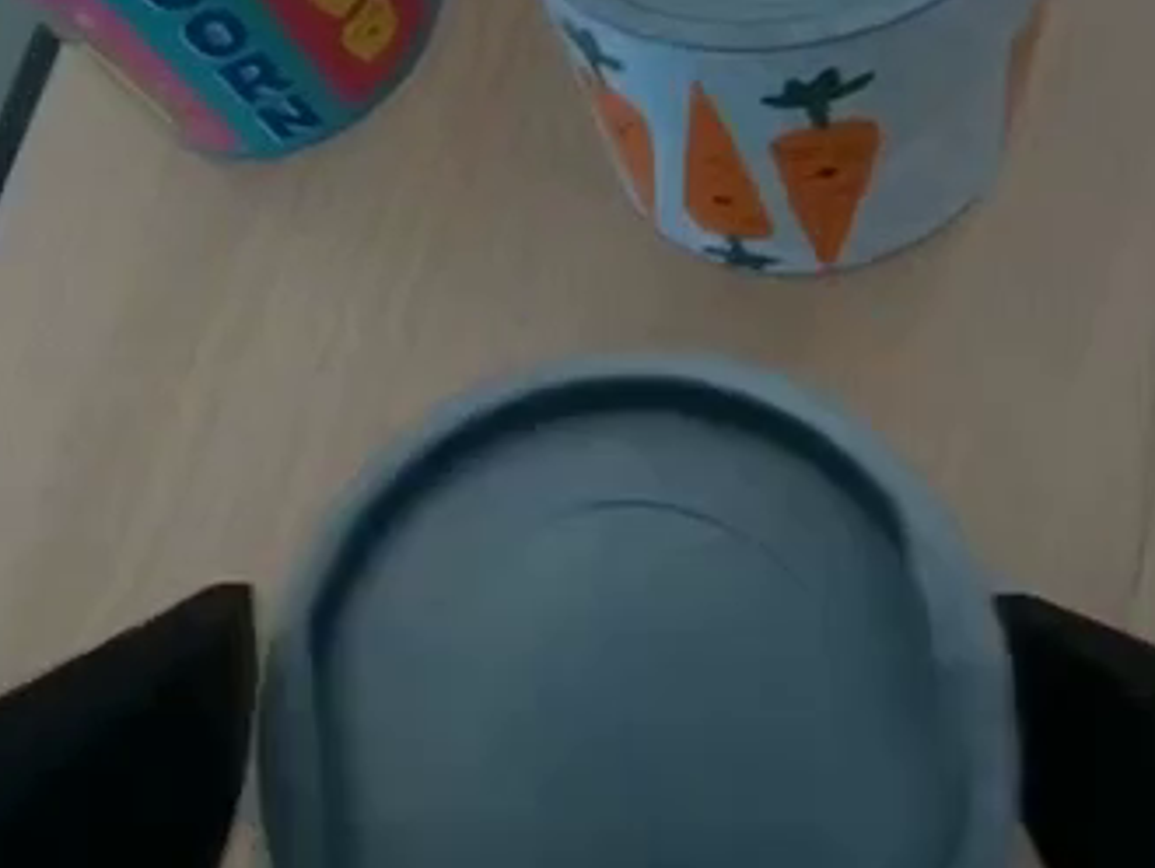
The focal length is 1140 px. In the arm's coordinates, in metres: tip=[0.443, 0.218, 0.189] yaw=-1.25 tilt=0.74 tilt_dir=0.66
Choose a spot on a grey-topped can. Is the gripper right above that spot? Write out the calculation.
Grey-topped can: pixel (635, 705)
Where the gripper would land: (647, 652)
Offset right in the image ≈ 0.001 m
Offset up in the image ≈ -0.006 m
Image right, in the arm's axes = (cos(yaw), sin(yaw)) = (cos(-1.25), sin(-1.25)) = (0.315, -0.949)
Image up, in the arm's axes = (-sin(yaw), cos(yaw)) = (0.949, 0.315)
Move = offset right × image right + offset up × image up = 0.001 × (0.315, -0.949) + (-0.006) × (0.949, 0.315) = (-0.005, -0.003) m
New position = tip + move = (0.443, 0.218) + (-0.005, -0.003) = (0.438, 0.215) m
Length of the move = √((-0.005)² + (-0.003)²) = 0.006 m
Lined up (within 0.02 m)? 0.006 < 0.02, so yes
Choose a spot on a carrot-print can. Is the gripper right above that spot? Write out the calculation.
Carrot-print can: pixel (806, 8)
Where the gripper would land: (647, 652)
Offset right in the image ≈ 0.021 m
Offset up in the image ≈ 0.064 m
Image right, in the arm's axes = (cos(yaw), sin(yaw)) = (cos(-1.25), sin(-1.25)) = (0.315, -0.949)
Image up, in the arm's axes = (-sin(yaw), cos(yaw)) = (0.949, 0.315)
Move = offset right × image right + offset up × image up = 0.021 × (0.315, -0.949) + 0.064 × (0.949, 0.315) = (0.067, 0.000) m
New position = tip + move = (0.443, 0.218) + (0.067, 0.000) = (0.510, 0.218) m
Length of the move = √(0.067² + 0.000²) = 0.067 m
Lined up (within 0.02 m)? 0.067 ≥ 0.02, so no
